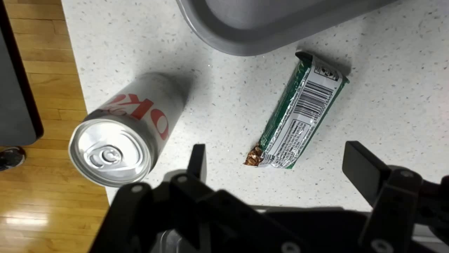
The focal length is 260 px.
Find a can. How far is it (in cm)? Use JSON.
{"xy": [131, 130], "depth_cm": 15.9}
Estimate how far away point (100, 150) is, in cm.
16.8
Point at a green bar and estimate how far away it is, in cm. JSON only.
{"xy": [297, 116], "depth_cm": 23.9}
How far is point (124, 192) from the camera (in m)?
0.104
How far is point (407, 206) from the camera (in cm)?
8.4
